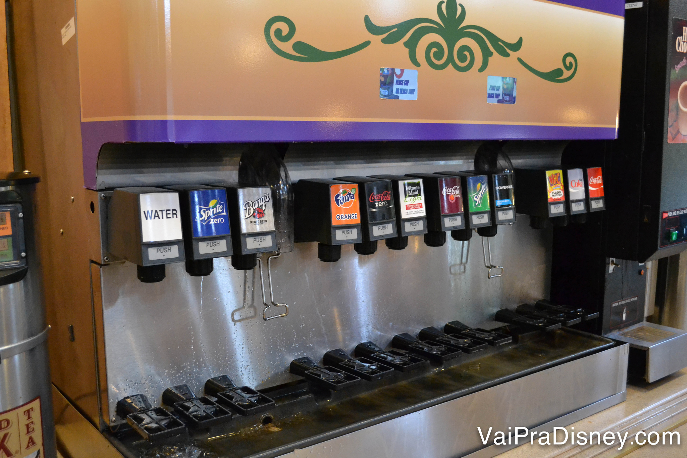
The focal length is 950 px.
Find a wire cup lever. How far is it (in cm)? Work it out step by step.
Pixel: (270, 290)
Endpoints: (267, 258), (273, 318)
Size in the image = √((273 − 267)² + (318 − 258)²) = 60 px
Actual size ≈ 11.1 cm
Distance = focal length × actual size ÷ size in the image = 950 × 11.1 ÷ 60 = 175.8 cm
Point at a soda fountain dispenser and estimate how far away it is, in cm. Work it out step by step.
Pixel: (146, 229)
Endpoints: (134, 187), (161, 281)
Size in the image = √((161 − 134)² + (281 − 187)²) = 98 px
Actual size ≈ 14.6 cm
Distance = focal length × actual size ÷ size in the image = 950 × 14.6 ÷ 98 = 141.5 cm
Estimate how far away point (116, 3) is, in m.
1.372
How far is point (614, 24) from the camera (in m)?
1.902
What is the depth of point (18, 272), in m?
1.456
